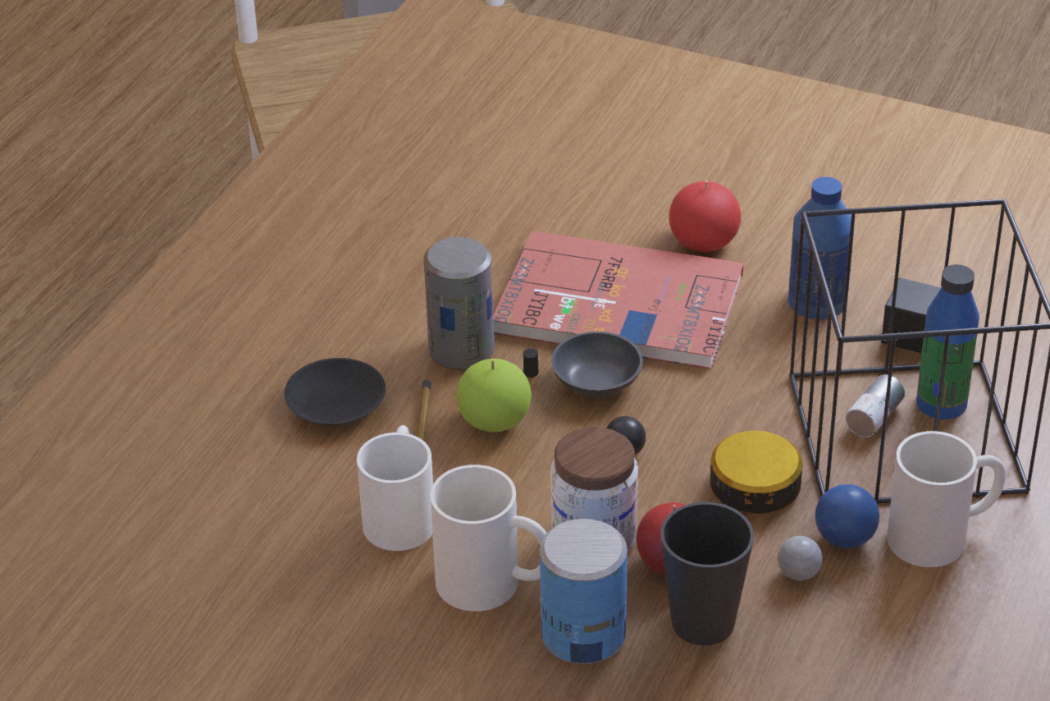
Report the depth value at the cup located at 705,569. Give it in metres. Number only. 1.94
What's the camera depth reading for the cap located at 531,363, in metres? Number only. 2.29
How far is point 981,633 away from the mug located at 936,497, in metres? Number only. 0.12
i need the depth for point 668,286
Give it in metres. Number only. 2.38
